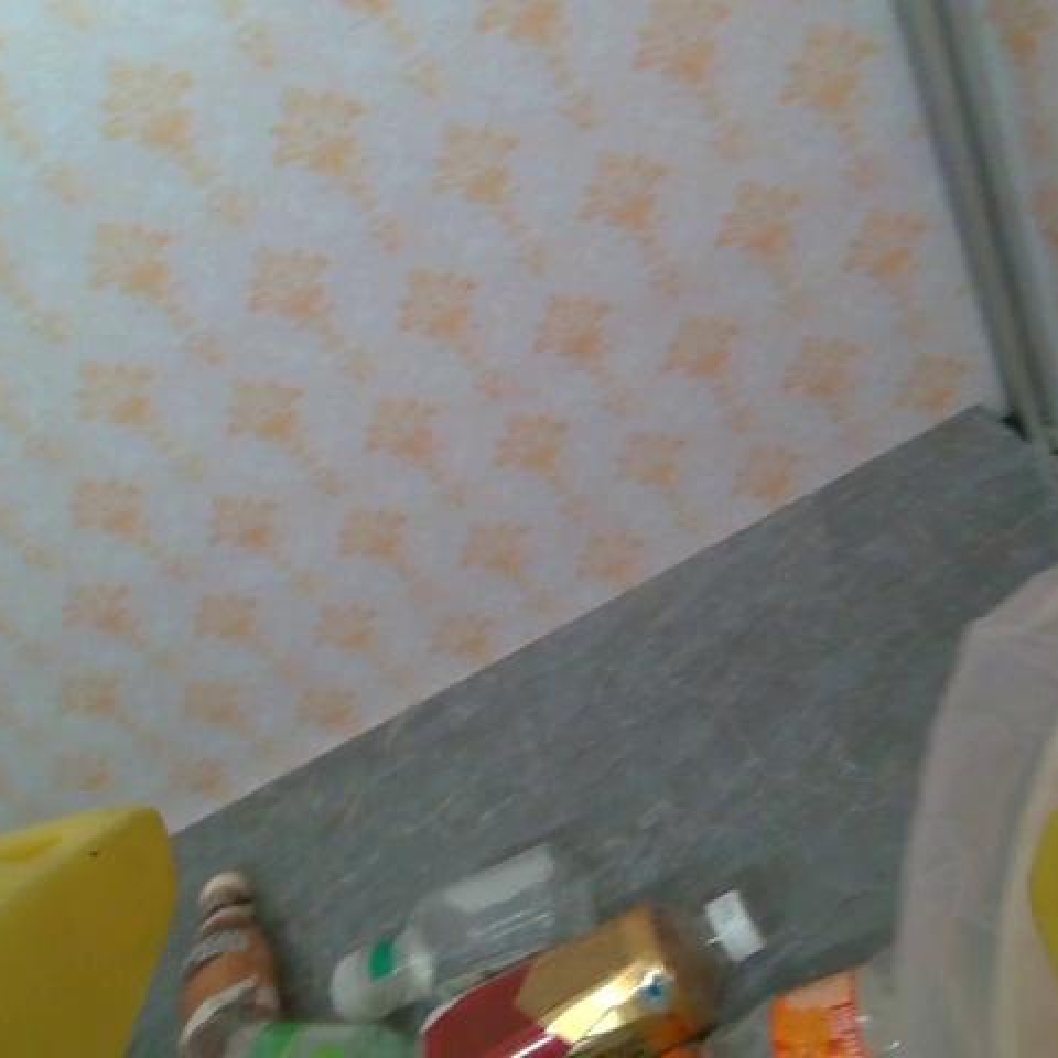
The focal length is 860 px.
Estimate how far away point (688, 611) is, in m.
0.669
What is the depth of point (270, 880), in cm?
68.2
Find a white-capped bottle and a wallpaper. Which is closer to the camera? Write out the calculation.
White-capped bottle: at (525, 904), depth ≈ 47.8 cm
Wallpaper: at (338, 340), depth ≈ 57.7 cm
Depths: 47.8 < 57.7
Closer to the camera: white-capped bottle
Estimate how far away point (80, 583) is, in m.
0.649
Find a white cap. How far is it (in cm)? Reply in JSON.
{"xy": [735, 931], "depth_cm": 42.1}
